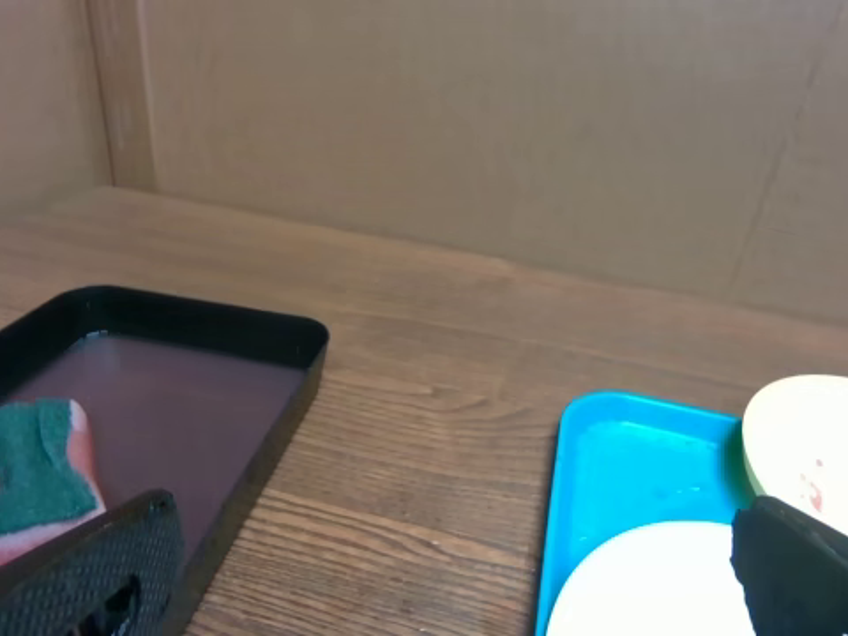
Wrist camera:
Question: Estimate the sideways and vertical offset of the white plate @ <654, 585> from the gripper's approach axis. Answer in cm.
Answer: 9.6 cm right; 16.9 cm down.

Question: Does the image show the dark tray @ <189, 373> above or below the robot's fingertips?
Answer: Above.

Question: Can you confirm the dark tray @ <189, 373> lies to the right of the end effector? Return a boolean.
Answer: False

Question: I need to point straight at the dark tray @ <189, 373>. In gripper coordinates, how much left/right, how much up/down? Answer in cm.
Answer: 18.2 cm left; 12.9 cm down.

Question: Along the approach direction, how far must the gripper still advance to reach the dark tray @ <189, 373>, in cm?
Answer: 25.7 cm.

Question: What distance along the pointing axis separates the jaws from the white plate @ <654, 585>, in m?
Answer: 0.124 m.

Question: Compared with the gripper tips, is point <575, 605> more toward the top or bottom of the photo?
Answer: Bottom.

